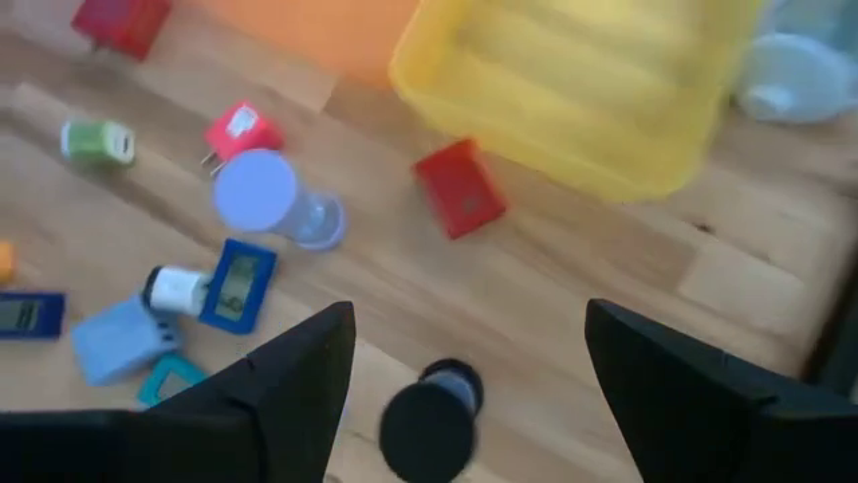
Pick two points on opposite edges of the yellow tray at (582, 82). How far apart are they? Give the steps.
Physical size ≈ 18.6 cm
Opposite edges: (405, 100), (724, 100)
Apparent size = 724 - 405 = 319 px
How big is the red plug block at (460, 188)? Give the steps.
Physical size ≈ 5.6 cm
Opposite edges: (441, 150), (479, 225)
Apparent size = √((479 - 441)² + (225 - 150)²) = 84 px
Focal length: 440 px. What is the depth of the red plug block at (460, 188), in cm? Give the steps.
Depth = focal length × physical size / apparent size = 440 × 5.6 / 84 = 29.3 cm
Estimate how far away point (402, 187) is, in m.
0.320
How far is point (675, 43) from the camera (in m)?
0.317
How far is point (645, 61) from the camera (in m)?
0.317
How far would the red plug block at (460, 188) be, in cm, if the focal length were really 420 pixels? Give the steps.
Depth = focal length × physical size / apparent size = 420 × 5.6 / 84 = 28.0 cm
